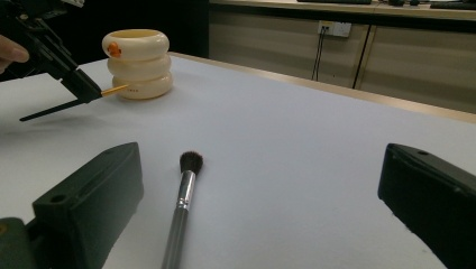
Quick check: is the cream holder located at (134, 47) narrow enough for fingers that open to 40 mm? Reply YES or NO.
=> NO
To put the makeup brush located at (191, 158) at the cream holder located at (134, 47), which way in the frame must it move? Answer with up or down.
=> up
